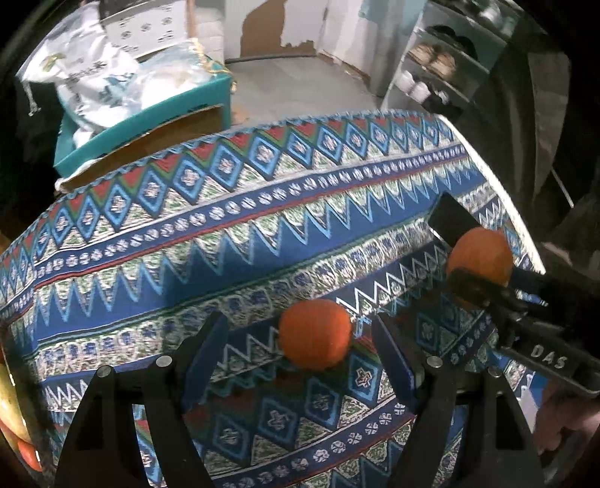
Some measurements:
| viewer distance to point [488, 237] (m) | 0.12 |
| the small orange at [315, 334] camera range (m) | 0.12 |
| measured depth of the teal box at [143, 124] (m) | 0.26 |
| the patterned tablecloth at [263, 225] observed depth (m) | 0.18 |
